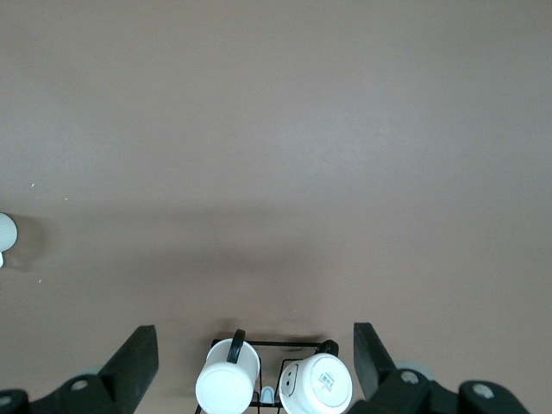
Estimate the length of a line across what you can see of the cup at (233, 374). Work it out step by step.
Physical size ≈ 8.4 cm
Opposite edges: (203, 366), (256, 380)
Size in pixels = sqrt((256 - 203)^2 + (380 - 366)^2) = 55 px
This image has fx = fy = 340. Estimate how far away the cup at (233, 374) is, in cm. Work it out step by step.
Distance = focal length * physical size / size in pixels = 340 * 8.4 / 55 = 51.9 cm
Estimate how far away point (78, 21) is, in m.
0.580
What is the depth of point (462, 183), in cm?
59.6
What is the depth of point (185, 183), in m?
0.610
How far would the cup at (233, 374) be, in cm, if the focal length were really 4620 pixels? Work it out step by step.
Distance = focal length * physical size / size in pixels = 4620 * 8.4 / 55 = 705.6 cm
